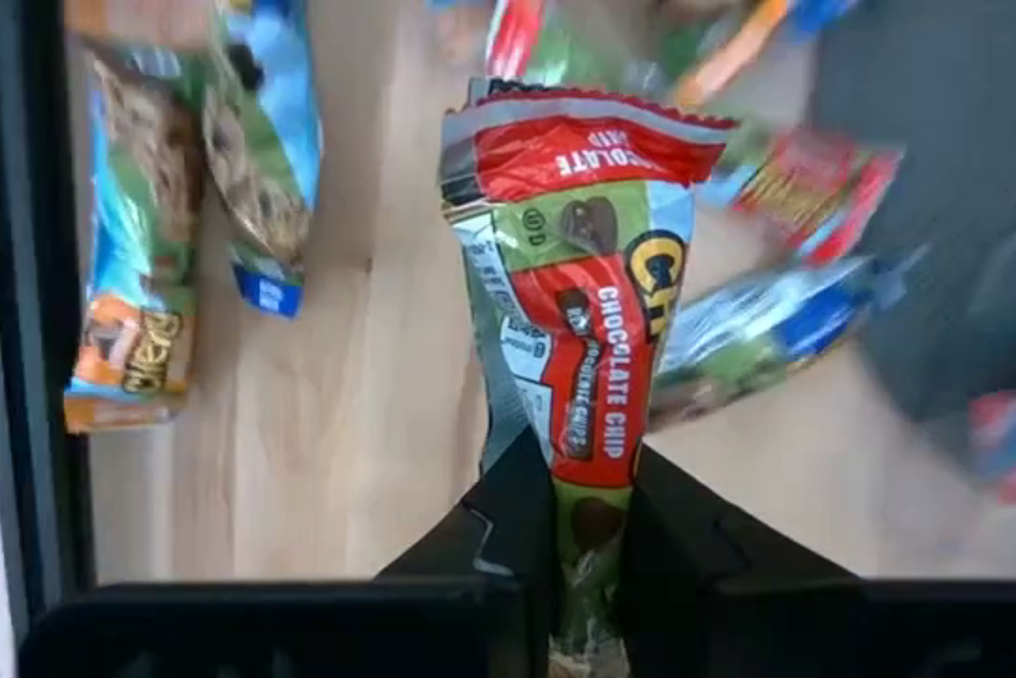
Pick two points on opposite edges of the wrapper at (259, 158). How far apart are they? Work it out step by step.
Physical size ≈ 3.0 cm
Edge pixels: (207, 158), (318, 158)
Apparent size = 318 - 207 = 111 px
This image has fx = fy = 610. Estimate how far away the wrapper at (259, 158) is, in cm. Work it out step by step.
Depth = focal length × physical size / apparent size = 610 × 3.0 / 111 = 16.5 cm
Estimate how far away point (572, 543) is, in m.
0.083
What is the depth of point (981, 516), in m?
0.255
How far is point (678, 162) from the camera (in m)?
0.079
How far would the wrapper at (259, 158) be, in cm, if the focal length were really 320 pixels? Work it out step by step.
Depth = focal length × physical size / apparent size = 320 × 3.0 / 111 = 8.6 cm
